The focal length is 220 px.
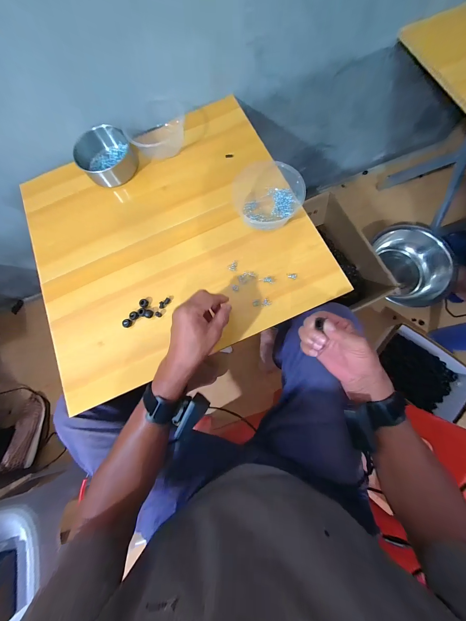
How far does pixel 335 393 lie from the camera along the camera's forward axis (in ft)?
1.184

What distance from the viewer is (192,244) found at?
1.486 feet

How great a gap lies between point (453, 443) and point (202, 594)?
1.672 feet

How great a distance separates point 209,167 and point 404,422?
612mm

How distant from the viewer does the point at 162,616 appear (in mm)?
184

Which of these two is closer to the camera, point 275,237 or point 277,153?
point 275,237

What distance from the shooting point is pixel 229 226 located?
0.458 m

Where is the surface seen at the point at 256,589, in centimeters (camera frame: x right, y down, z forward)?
(2.1, 24.2, 19.1)

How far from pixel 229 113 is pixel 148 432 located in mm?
685

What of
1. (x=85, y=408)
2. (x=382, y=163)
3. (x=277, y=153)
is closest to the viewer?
(x=85, y=408)

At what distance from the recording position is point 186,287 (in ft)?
1.456

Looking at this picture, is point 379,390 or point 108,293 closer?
point 379,390

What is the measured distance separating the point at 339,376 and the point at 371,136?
0.987 m

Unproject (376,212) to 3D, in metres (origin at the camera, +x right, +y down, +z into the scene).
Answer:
(0.677, -0.464, 1.037)

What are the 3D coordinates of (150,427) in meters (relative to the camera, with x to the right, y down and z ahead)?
(-0.116, 0.166, 0.309)

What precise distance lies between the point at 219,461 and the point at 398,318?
32.34 inches

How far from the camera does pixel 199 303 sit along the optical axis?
32.8 centimetres

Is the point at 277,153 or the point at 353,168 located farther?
the point at 353,168

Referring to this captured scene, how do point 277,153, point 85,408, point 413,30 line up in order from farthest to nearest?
1. point 277,153
2. point 413,30
3. point 85,408

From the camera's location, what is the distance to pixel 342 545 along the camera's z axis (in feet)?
0.791

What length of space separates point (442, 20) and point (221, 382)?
1154 millimetres

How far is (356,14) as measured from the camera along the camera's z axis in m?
0.538

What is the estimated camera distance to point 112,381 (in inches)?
16.63
